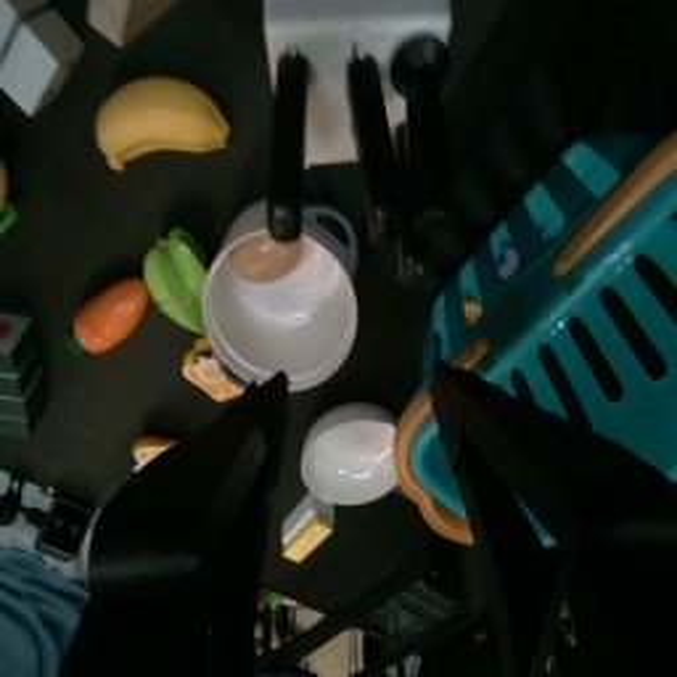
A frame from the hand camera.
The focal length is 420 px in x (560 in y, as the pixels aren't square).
What's the range from the camera to the spot at (x=157, y=220)?
0.34 metres
The spot at (x=157, y=220) and the spot at (x=286, y=329): distance?
0.13 metres
Work out how far the spot at (x=371, y=622) is from the camera's viewpoint.
0.69 metres
Determine whether the spot at (x=173, y=244) is positioned at a distance of less than 0.7 metres from the camera.
yes
